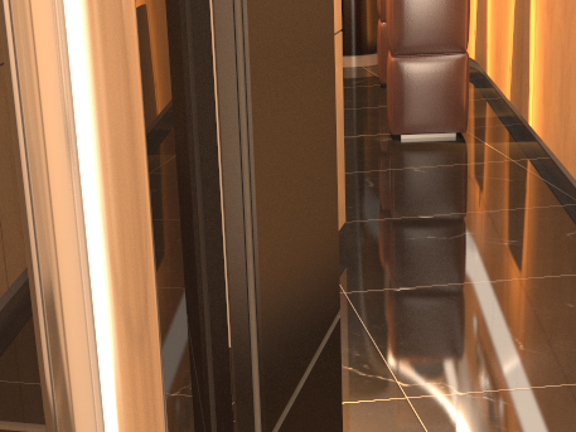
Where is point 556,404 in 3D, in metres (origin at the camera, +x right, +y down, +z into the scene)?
(0.78, 0.56, 3.35)

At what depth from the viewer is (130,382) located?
0.21 m

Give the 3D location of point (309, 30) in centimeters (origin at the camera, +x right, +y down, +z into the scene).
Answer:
(2, -20, 124)

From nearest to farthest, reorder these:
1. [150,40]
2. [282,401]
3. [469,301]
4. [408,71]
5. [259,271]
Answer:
[150,40], [259,271], [282,401], [469,301], [408,71]

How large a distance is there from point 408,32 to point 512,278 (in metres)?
2.82

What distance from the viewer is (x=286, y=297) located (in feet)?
3.85

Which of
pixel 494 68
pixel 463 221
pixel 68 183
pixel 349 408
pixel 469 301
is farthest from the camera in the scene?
pixel 494 68

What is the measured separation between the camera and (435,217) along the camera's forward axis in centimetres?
538

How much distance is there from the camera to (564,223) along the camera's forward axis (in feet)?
17.0

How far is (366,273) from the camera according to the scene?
4.59 metres

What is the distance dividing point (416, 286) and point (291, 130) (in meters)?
3.30

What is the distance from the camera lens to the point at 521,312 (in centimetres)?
410

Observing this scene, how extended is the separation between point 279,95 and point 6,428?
78cm

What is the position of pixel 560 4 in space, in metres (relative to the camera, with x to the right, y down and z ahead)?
(1.36, -1.06, 5.89)

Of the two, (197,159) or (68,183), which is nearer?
(68,183)

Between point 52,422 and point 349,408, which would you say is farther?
point 349,408

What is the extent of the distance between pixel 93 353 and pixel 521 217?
5232mm

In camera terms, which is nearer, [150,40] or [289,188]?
[150,40]

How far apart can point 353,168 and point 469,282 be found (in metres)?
2.10

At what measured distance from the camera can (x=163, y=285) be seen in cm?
69

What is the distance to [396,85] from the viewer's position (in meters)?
7.03

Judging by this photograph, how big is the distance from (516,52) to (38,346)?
7.41 metres

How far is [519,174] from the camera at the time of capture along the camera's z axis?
613 cm
